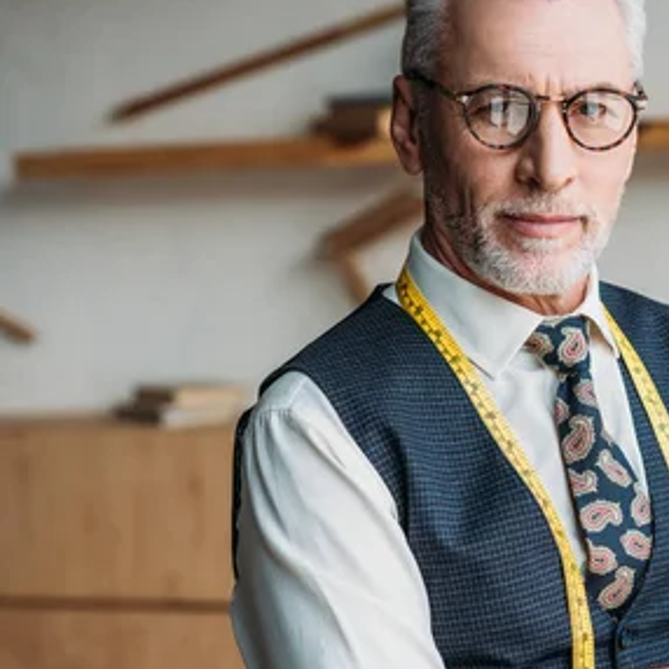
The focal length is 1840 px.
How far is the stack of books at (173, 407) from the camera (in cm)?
393.7
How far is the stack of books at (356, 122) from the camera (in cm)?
381.6
